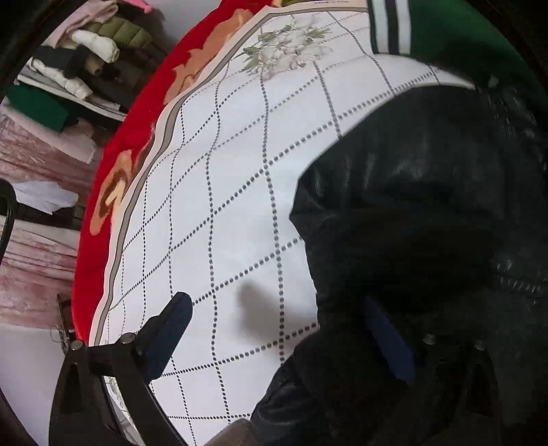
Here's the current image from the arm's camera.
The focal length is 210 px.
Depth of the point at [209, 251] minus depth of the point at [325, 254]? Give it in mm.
Approximately 35 mm.
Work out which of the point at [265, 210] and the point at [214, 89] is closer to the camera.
The point at [265, 210].
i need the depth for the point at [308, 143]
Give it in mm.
Approximately 129 mm.
